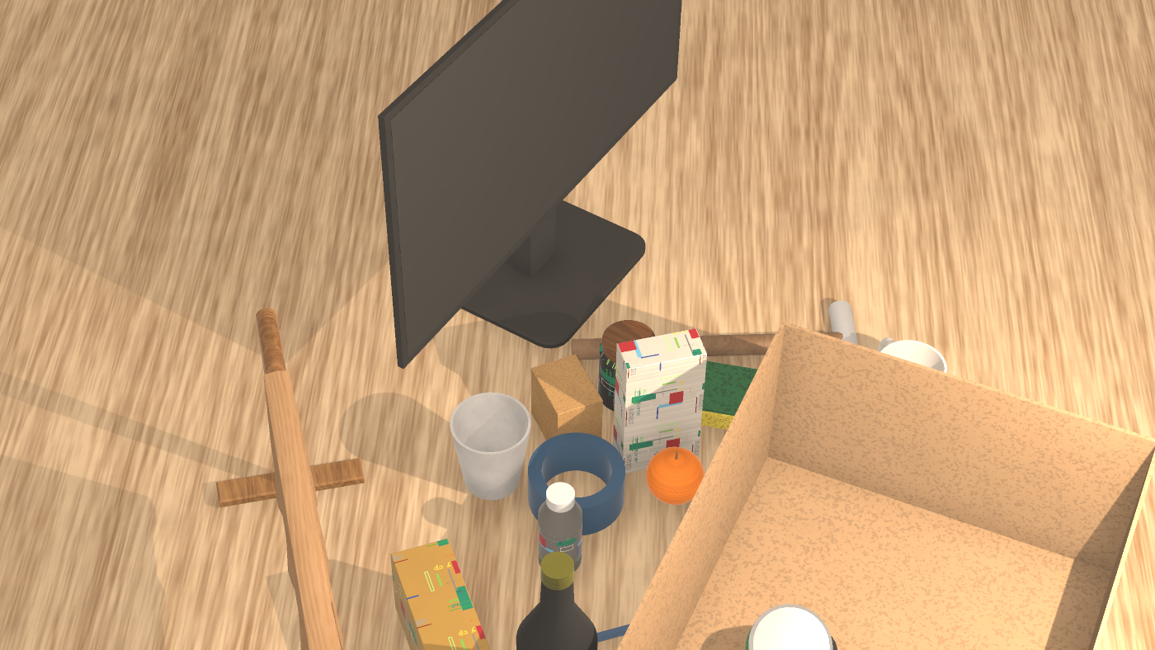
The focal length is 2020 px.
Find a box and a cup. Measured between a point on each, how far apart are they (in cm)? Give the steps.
Box: pixel (565, 398), depth ~ 221.9 cm
Cup: pixel (491, 434), depth ~ 223.6 cm
Difference across the image ~ 9.2 cm
Depth difference = 223.6 - 221.9 = 1.7 cm
Distance = sqrt(difference across the image**2 + depth difference**2) = sqrt(9.2**2 + 1.7**2) = 9.4 cm
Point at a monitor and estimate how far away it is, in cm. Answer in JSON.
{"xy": [516, 163], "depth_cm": 224.9}
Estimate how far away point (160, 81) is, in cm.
269.7
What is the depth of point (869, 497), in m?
2.226
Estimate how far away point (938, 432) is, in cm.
212.2
